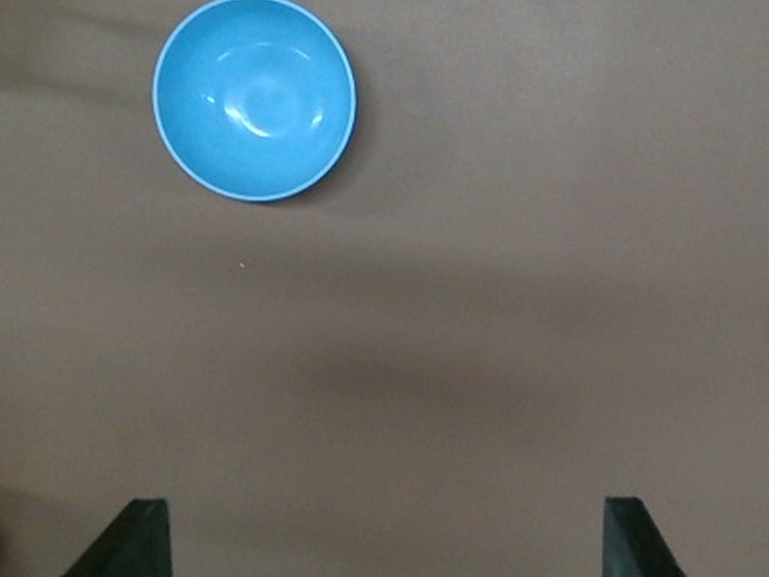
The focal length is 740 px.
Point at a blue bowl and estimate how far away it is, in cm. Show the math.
Position in the image: (254, 80)
Endpoints: (154, 98), (355, 98)
Apparent size = 355 - 154 = 201 px
True size ~ 13.4 cm
Distance from the camera = focal length * true size / apparent size = 740 * 13.4 / 201 = 49.3 cm
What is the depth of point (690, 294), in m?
0.544
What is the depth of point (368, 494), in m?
0.573
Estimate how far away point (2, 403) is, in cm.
56.9
